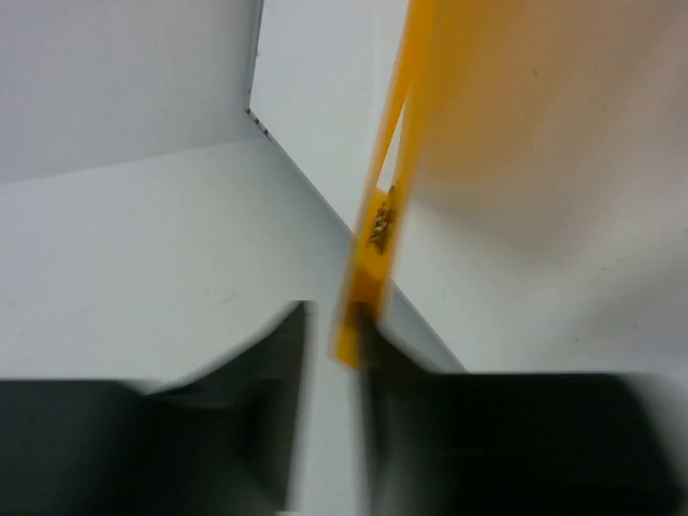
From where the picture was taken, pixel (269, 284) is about 60.3 cm away.
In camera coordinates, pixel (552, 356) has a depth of 37.6 cm.
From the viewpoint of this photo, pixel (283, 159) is 77.6 cm away.
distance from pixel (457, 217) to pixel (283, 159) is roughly 45.4 cm
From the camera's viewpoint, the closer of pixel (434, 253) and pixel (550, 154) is pixel (550, 154).
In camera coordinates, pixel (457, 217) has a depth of 41.1 cm.
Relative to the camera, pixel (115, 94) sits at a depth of 57.7 cm.
